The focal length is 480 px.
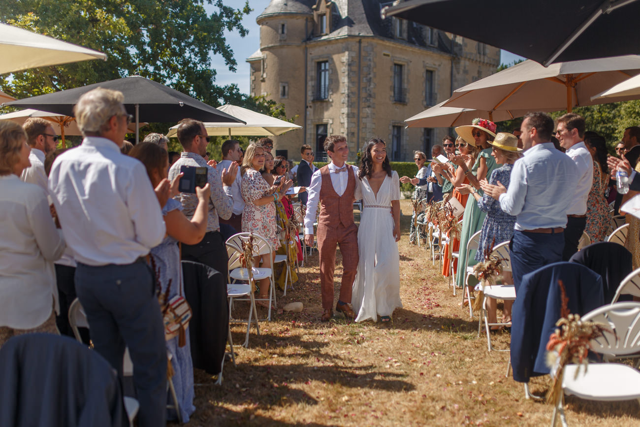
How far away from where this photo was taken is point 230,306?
452cm

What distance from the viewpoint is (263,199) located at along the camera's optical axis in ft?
19.3

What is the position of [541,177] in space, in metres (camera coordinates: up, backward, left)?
(0.27, -3.57, -1.64)

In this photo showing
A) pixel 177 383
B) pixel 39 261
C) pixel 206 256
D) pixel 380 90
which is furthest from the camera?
pixel 380 90

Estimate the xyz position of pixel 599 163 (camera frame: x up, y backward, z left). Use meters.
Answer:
(0.59, -5.77, -3.34)

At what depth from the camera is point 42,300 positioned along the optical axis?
2.66 m

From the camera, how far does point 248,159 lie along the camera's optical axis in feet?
19.5

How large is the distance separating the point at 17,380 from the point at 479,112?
9.22m

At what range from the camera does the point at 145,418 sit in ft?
8.36

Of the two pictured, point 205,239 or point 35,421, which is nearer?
point 35,421

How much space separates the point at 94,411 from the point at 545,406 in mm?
2946

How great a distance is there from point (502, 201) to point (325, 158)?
27652 millimetres

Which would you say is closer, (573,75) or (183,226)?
(183,226)

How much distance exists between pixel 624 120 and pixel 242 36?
68.9 ft

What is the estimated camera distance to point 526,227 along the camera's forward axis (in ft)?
12.2

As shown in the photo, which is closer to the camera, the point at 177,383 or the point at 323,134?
the point at 177,383

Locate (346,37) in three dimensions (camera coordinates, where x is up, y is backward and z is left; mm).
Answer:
(10424, -28641, -1562)

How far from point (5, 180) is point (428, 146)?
32.5 meters

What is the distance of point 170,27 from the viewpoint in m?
16.5

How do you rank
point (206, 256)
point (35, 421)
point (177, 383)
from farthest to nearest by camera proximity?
point (206, 256) > point (177, 383) > point (35, 421)

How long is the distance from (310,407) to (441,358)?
4.78 feet

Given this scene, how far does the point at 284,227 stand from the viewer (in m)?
6.93

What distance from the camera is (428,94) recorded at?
107 ft
